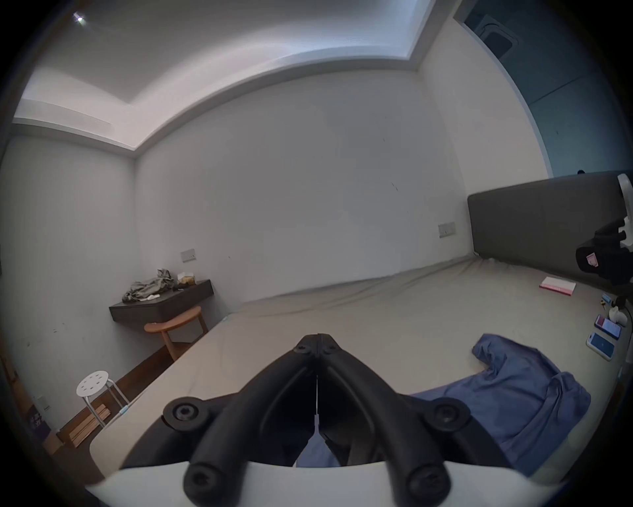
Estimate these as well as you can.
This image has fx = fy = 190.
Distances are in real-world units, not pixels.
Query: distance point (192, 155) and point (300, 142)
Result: I get 1.01 meters.
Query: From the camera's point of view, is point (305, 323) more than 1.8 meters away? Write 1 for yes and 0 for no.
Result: 0
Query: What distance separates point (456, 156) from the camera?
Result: Its depth is about 1.17 meters.
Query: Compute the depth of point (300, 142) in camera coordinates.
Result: Estimated at 1.26 meters.
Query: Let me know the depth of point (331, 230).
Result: The camera is 1.32 meters from point (331, 230).
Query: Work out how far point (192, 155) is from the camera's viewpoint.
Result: 1.31 meters or so.
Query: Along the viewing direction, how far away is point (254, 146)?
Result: Approximately 1.28 meters.
